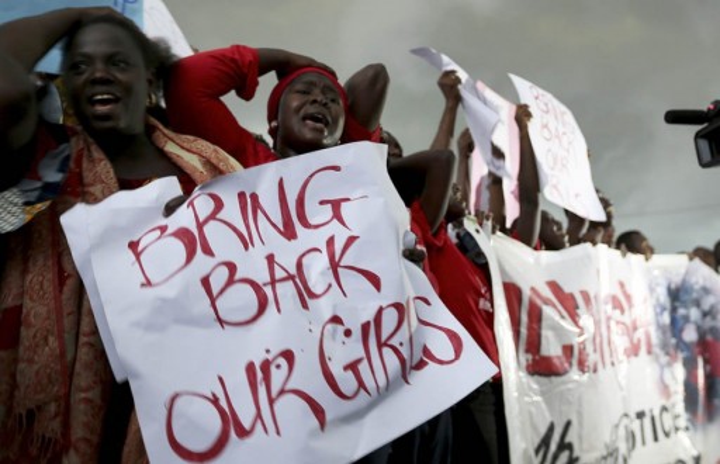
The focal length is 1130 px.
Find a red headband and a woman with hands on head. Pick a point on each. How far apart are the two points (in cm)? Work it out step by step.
Red headband: pixel (287, 80), depth ~ 272.6 cm
Woman with hands on head: pixel (287, 104), depth ~ 269.7 cm
Offset in the image plane ~ 6.1 cm
Depth offset = 272.6 - 269.7 = 2.9 cm
Distance = sqrt(offset in the image plane**2 + depth offset**2) = sqrt(6.1**2 + 2.9**2) = 6.8 cm
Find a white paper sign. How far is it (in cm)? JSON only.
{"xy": [560, 152], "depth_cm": 417.8}
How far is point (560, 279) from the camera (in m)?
3.755
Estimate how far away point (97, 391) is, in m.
1.985
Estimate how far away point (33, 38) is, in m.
2.105
